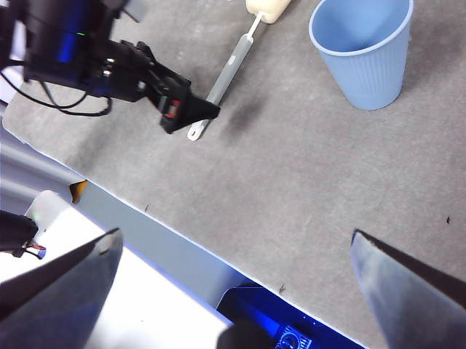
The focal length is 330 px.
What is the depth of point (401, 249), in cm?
29.3
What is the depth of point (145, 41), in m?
0.600
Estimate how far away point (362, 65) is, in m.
0.275
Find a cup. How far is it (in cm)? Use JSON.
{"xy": [364, 51], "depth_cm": 25.9}
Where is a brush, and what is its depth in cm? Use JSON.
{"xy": [229, 73], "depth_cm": 46.3}
